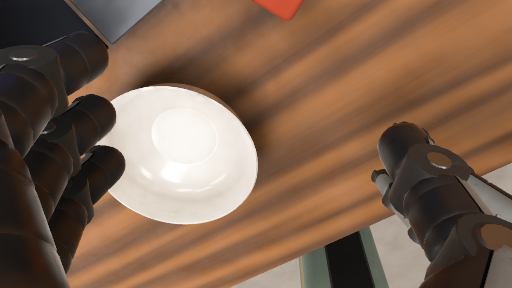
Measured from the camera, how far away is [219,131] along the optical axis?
370 millimetres

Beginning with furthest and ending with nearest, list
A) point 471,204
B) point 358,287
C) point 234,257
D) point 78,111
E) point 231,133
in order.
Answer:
1. point 358,287
2. point 234,257
3. point 231,133
4. point 78,111
5. point 471,204

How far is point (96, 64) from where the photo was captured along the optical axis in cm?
11.2

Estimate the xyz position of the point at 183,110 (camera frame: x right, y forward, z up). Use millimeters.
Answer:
(-74, 360, 34)

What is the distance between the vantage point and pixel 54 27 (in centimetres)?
26.4

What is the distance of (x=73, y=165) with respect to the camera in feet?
0.371

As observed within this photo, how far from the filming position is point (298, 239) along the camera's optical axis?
1.530 feet

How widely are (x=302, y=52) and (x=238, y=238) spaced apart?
0.855ft

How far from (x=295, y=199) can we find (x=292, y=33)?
20.0 cm

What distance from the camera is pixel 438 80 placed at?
1.120 ft

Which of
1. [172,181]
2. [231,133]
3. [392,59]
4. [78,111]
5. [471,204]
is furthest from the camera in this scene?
[172,181]

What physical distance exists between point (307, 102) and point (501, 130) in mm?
206

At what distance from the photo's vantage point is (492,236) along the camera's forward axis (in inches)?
3.38

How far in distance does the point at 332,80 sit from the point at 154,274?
377 millimetres

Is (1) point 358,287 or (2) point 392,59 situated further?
(1) point 358,287

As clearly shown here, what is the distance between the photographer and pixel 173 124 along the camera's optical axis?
0.369 metres

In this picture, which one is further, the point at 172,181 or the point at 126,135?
the point at 172,181

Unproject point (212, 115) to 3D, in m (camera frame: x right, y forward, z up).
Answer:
(-0.044, 0.358, 0.029)

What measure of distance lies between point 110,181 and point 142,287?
0.459 meters

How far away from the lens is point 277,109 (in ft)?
1.193

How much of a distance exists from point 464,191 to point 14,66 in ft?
0.408

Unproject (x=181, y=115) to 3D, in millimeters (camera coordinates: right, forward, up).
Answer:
(-76, 363, 29)

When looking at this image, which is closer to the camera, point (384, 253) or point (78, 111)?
point (78, 111)
